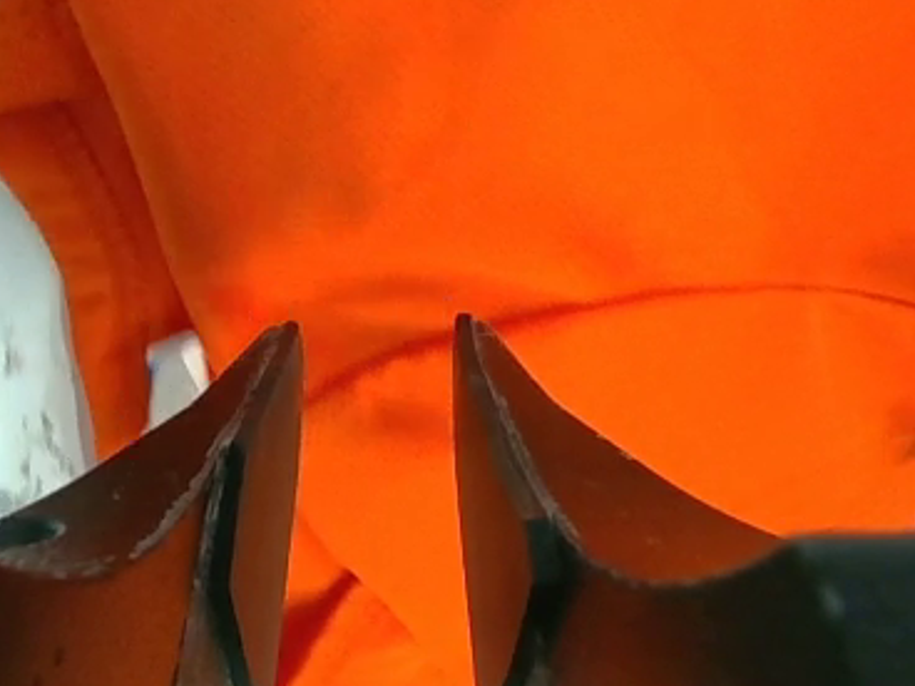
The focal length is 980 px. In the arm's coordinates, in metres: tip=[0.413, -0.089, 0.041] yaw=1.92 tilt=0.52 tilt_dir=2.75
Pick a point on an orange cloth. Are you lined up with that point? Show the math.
Orange cloth: at (747, 120)
Spot straight below the gripper: (331, 282)
Error right in the image ~ 0.081 m
Error up in the image ~ 0.018 m
Image right, in the arm's axes = (cos(yaw), sin(yaw)) = (cos(1.92), sin(1.92)) = (-0.342, 0.940)
Image up, in the arm's axes = (-sin(yaw), cos(yaw)) = (-0.940, -0.342)
Move = error right * image right + error up * image up = 0.081 * (-0.342, 0.940) + 0.018 * (-0.940, -0.342) = (-0.045, 0.070) m
Target = tip + move = (0.413, -0.089) + (-0.045, 0.070) = (0.368, -0.019) m
Length of the move = sqrt((-0.045)**2 + 0.070**2) = 0.083 m
Lined up (within 0.02 m)? 0.083 >= 0.02, so no
